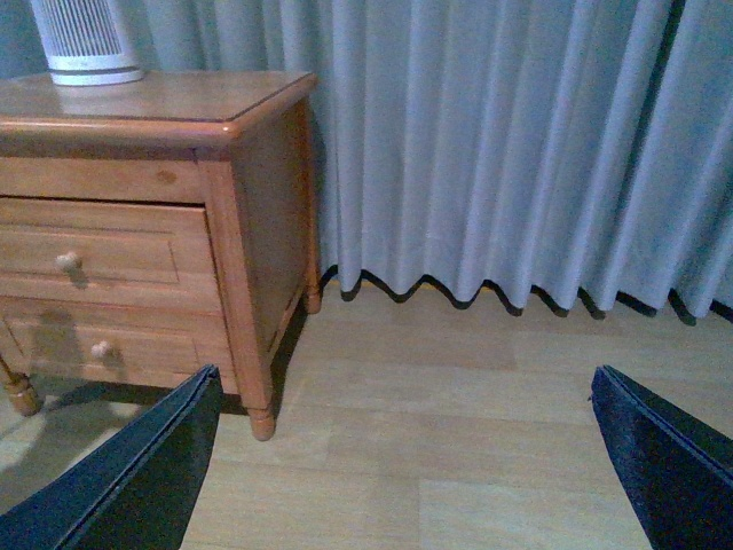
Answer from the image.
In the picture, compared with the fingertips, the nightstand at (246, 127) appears higher.
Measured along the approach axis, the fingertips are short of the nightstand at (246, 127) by 412 mm.
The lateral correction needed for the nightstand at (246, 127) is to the left.
